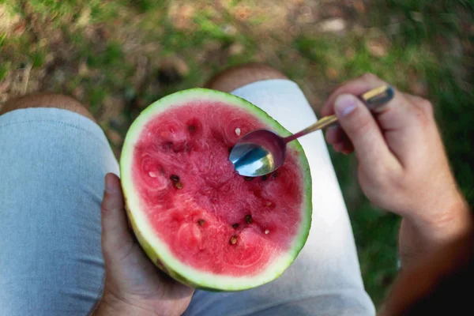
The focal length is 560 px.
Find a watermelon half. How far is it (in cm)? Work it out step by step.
Pixel: (212, 193)
Opposite edges: (148, 107), (275, 278)
Span in the image = sqrt((275 - 148)^2 + (278 - 107)^2) = 213 px
Real span ≈ 21.5 cm
Depth = focal length * real span / span in the image = 560 * 21.5 / 213 = 56.5 cm
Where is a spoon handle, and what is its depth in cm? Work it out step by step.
Pixel: (366, 97)
Opposite edges: (284, 141), (393, 89)
Span in the image = sqrt((393 - 284)^2 + (141 - 89)^2) = 121 px
Real span ≈ 11.3 cm
Depth = focal length * real span / span in the image = 560 * 11.3 / 121 = 52.3 cm
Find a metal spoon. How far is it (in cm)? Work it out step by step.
Pixel: (273, 145)
Opposite edges: (234, 164), (392, 90)
Span in the image = sqrt((392 - 234)^2 + (164 - 90)^2) = 174 px
Real span ≈ 17.6 cm
Depth = focal length * real span / span in the image = 560 * 17.6 / 174 = 56.6 cm
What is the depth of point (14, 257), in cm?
64.0
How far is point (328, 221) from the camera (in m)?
0.71
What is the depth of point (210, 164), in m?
0.57
